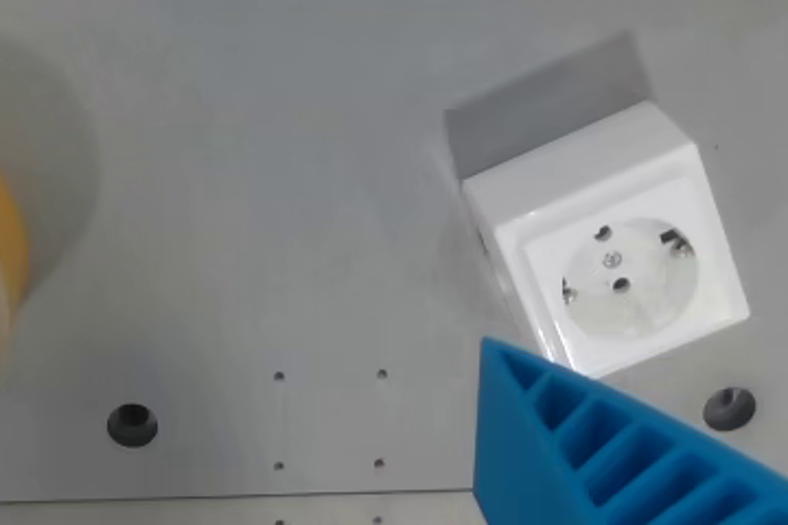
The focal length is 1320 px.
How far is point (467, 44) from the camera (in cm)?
41.2
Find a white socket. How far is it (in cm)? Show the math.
Position in the image: (600, 224)
Endpoints: (566, 136), (654, 355)
Size in the image = √((654 − 566)² + (355 − 136)²) = 236 px
Physical size ≈ 7.5 cm
Depth = focal length × physical size ÷ size in the image = 1320 × 7.5 ÷ 236 = 41.9 cm
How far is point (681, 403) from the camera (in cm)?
47.1
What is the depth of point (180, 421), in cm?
47.1
